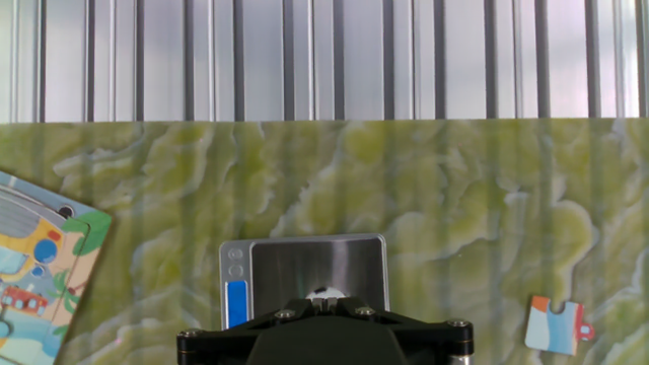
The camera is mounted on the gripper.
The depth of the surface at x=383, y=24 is 37.3 centimeters.
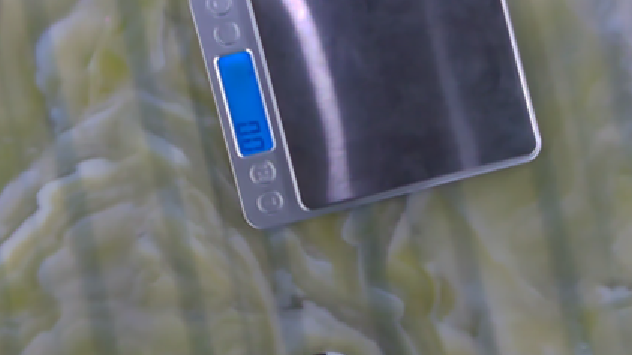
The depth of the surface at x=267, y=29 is 28.4 centimeters.
